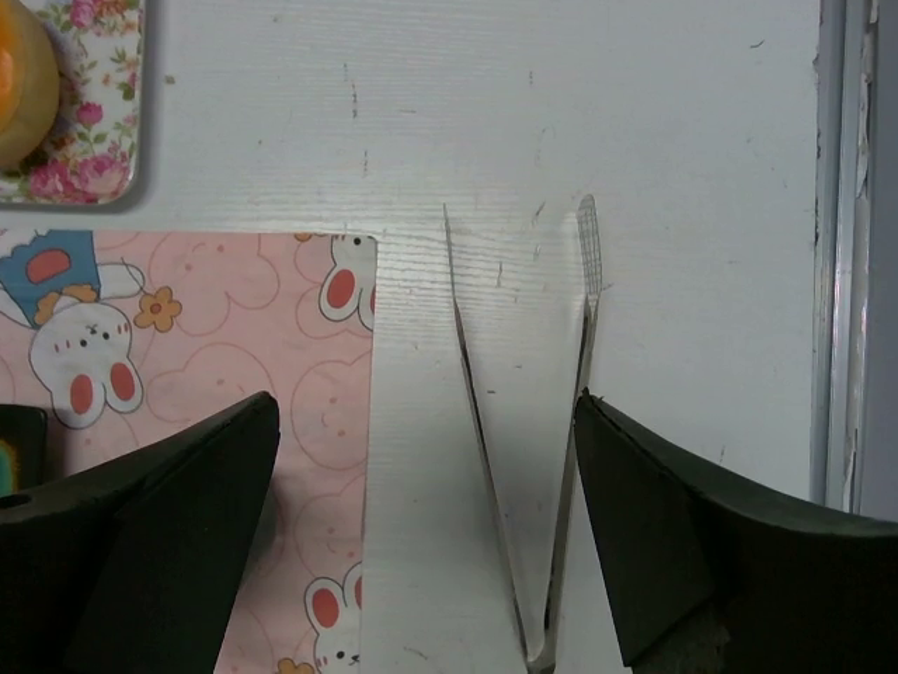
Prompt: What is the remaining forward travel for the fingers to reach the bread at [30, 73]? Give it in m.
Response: ~0.211 meters

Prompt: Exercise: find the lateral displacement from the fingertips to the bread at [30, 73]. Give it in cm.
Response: 21.8 centimeters left

